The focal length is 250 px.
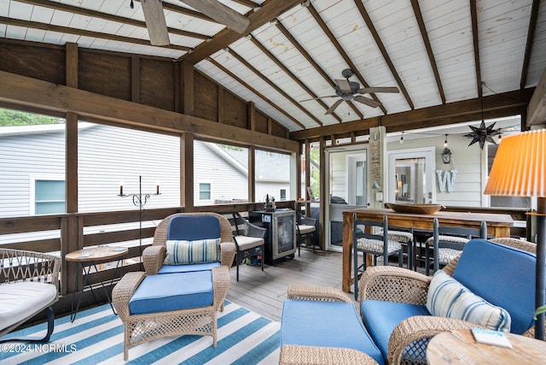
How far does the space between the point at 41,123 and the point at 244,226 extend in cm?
300

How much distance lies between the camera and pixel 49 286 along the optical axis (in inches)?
87.4

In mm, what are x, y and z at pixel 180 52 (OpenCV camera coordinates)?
(-1339, -1876, 3613)

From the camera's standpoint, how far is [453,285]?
1531mm

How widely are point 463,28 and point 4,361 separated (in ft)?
17.2

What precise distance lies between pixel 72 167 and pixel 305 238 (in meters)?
4.44

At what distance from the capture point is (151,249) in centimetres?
262

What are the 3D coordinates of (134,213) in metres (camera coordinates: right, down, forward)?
(-1.88, 0.42, 3.39)

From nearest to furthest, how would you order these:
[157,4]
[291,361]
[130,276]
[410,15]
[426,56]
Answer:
[291,361] < [157,4] < [130,276] < [410,15] < [426,56]

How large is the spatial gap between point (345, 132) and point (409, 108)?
124 cm

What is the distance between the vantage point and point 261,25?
9.53 feet

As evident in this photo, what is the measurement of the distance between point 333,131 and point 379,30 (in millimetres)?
2360

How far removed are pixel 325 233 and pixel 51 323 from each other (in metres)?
4.46

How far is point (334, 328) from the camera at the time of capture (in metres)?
1.50

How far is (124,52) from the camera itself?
332cm

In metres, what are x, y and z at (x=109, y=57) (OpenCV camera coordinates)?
(-2.11, -1.61, 3.22)

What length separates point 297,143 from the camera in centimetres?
578

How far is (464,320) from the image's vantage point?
1266mm

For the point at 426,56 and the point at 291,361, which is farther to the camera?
the point at 426,56

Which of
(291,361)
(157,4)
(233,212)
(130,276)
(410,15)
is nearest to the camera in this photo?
(291,361)

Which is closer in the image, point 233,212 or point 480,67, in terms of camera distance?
point 480,67

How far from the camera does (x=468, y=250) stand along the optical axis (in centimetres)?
171

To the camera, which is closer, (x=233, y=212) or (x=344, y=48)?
(x=344, y=48)
